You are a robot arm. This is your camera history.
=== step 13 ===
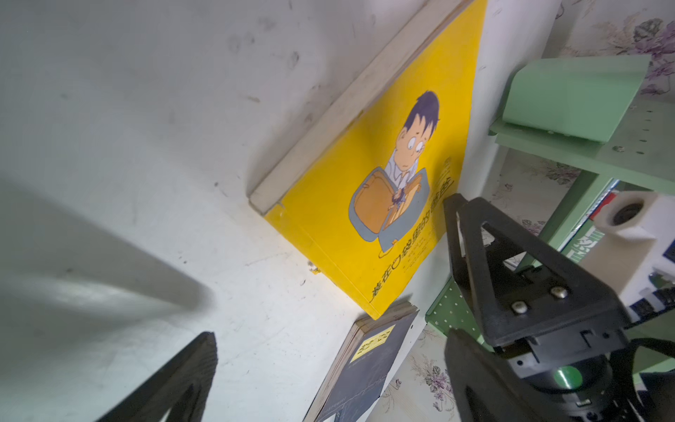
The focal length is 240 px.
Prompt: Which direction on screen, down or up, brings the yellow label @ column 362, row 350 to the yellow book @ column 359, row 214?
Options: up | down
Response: up

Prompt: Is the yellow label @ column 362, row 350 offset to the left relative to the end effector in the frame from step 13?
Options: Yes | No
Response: No

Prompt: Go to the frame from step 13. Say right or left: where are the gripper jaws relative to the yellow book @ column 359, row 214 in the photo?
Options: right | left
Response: left

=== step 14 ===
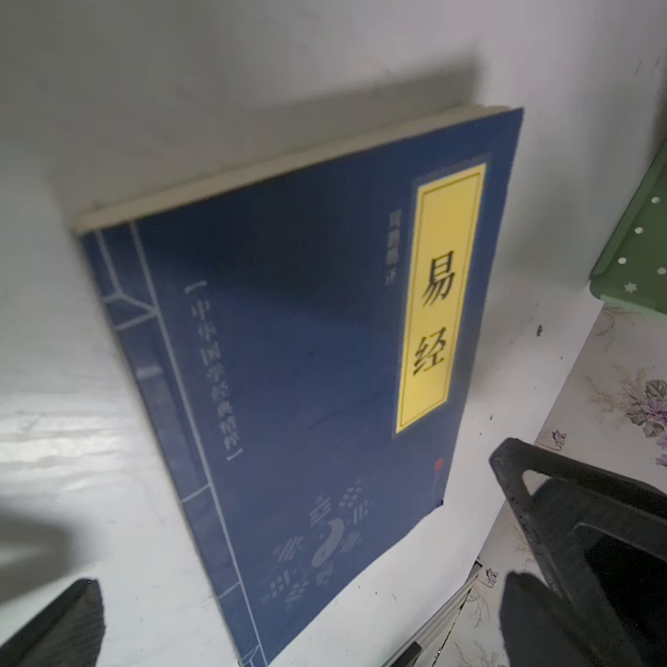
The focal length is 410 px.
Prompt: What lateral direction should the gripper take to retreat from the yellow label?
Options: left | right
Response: left

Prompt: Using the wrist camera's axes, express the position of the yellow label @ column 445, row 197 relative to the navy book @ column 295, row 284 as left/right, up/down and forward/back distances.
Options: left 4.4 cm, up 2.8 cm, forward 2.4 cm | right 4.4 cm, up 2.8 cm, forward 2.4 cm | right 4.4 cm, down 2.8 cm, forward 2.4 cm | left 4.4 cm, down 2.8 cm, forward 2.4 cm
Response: right 4.4 cm, up 2.8 cm, forward 2.4 cm

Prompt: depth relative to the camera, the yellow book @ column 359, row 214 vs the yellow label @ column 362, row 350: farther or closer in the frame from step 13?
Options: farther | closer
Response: closer

